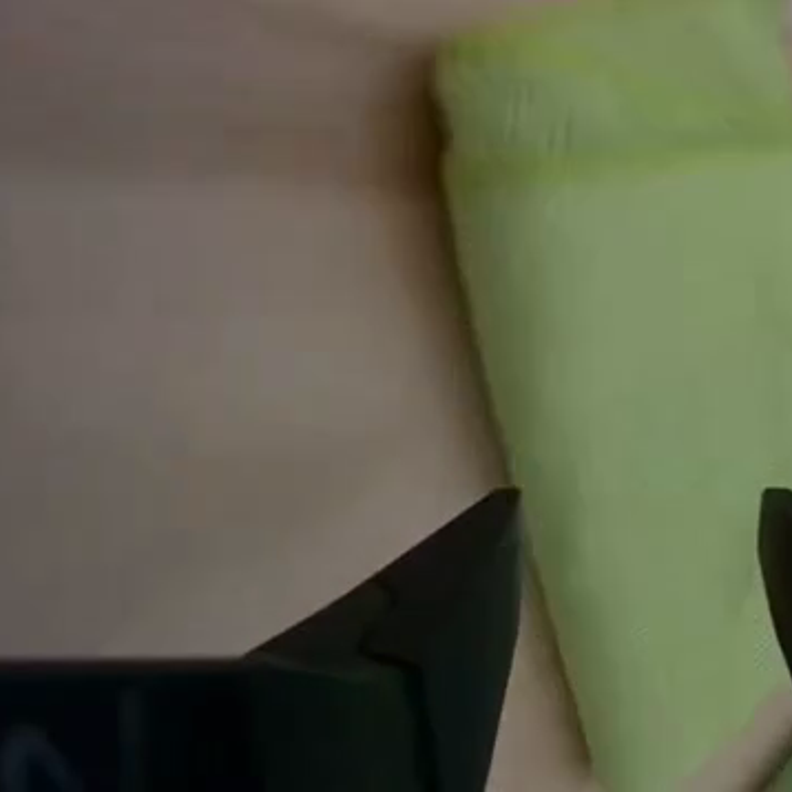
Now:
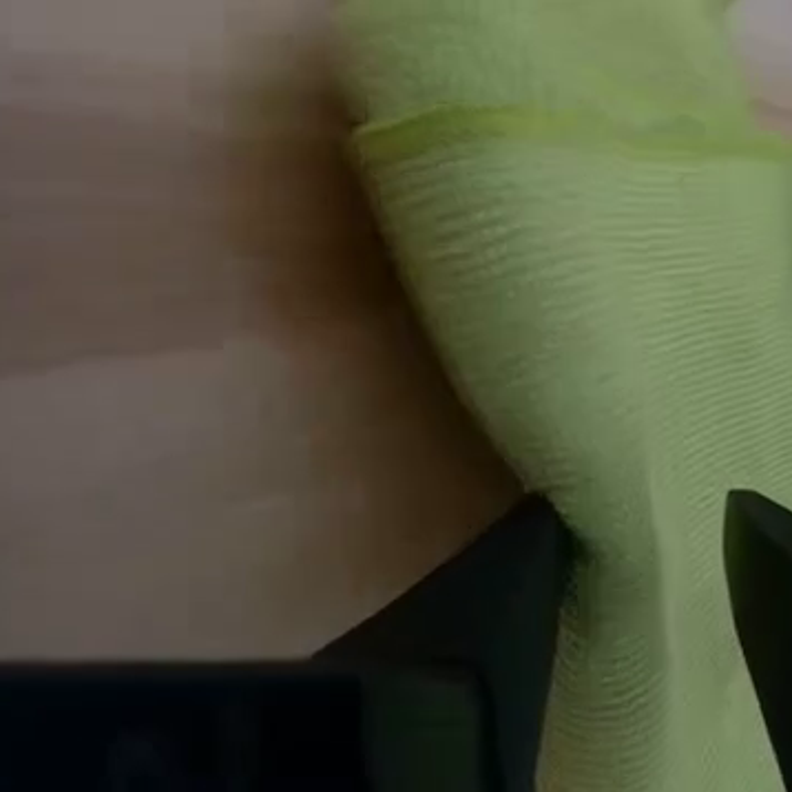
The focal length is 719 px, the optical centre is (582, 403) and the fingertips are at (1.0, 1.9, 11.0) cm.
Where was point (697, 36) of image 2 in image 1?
[750, 43]
